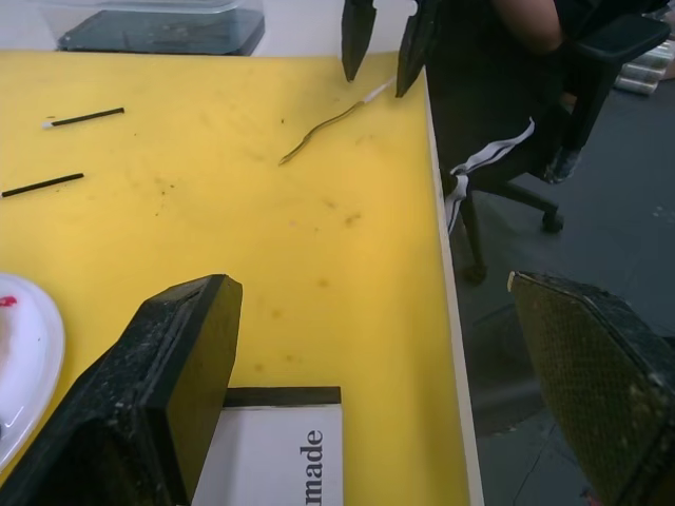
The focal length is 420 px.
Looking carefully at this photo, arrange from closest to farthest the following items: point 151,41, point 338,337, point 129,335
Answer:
point 129,335 < point 338,337 < point 151,41

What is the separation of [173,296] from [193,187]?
0.635ft

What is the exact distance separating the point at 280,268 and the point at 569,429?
0.519 feet

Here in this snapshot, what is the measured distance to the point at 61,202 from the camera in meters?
0.249

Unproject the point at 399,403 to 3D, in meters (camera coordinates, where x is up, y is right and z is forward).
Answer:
(-0.061, 0.025, 0.168)

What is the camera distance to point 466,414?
166 mm

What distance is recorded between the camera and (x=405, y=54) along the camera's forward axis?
0.925 ft

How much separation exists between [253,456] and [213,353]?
0.092m

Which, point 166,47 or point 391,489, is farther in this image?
point 166,47

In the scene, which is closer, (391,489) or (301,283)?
(391,489)

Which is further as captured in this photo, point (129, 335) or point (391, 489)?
point (391, 489)

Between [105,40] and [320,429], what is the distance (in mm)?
428

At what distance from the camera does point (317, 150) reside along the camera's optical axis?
0.927 ft

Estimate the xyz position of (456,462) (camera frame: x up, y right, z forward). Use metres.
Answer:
(-0.078, 0.044, 0.153)

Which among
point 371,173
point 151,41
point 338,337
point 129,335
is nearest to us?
point 129,335

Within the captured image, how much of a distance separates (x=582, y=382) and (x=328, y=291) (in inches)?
5.53

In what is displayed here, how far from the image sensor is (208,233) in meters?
0.230

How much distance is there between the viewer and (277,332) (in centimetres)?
18.9

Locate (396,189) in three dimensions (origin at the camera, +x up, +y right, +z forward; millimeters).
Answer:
(39, 36, 256)

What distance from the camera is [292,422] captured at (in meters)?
0.158

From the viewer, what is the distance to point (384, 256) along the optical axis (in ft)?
0.722

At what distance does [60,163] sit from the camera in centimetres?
27.5

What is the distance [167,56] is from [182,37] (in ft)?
0.077
